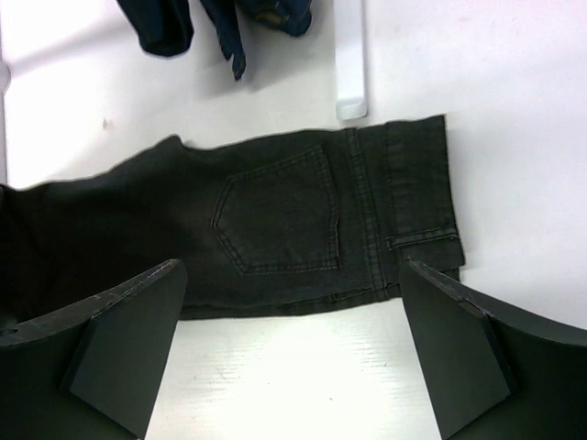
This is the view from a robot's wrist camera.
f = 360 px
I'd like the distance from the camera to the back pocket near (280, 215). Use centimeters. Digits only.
35.8
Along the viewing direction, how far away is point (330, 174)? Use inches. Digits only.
13.3
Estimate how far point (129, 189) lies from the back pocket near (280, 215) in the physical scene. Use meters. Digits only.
0.188
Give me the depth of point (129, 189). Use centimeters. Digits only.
41.7
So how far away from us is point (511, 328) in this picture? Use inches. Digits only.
3.0
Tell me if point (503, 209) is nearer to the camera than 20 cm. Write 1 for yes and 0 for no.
0
